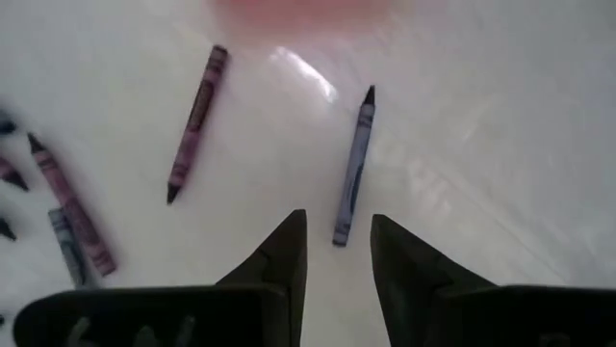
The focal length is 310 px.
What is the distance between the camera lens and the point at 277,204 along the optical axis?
0.176 metres

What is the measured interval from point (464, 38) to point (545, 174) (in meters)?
0.085

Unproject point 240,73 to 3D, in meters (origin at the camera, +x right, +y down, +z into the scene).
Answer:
(-0.039, -0.056, 0.174)

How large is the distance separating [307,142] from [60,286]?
0.171m

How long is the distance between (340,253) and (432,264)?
0.359 feet

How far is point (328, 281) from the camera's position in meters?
0.176

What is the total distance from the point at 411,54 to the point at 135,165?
16.7 centimetres

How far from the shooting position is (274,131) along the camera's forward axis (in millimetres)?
174

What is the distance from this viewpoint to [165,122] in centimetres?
17.8

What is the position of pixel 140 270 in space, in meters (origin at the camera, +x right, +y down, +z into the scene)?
(-0.100, 0.056, 0.182)

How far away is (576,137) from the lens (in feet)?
0.539

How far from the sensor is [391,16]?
0.169 m

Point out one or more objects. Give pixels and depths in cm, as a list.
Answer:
- bluish crayon (353, 165): 17.0 cm
- purple crayon (196, 120): 17.1 cm

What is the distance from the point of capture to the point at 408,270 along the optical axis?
0.239 feet

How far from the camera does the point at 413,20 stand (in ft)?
0.552
